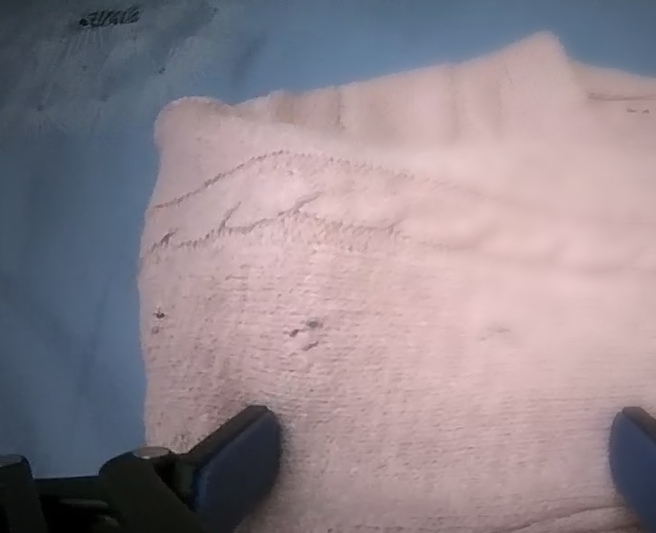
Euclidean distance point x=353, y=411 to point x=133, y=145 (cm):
17.5
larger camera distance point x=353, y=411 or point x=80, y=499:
point x=353, y=411
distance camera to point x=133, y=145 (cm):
28.0
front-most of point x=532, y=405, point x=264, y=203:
point x=532, y=405
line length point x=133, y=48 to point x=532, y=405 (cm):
28.5
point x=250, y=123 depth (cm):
21.2
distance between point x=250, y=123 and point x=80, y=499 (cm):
14.2
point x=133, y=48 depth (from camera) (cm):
34.1
